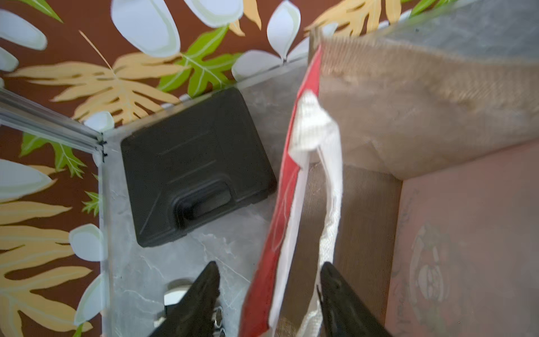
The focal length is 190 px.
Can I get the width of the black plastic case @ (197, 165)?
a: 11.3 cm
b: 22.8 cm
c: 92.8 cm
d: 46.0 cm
b
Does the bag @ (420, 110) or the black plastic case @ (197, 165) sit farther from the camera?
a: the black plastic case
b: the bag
a
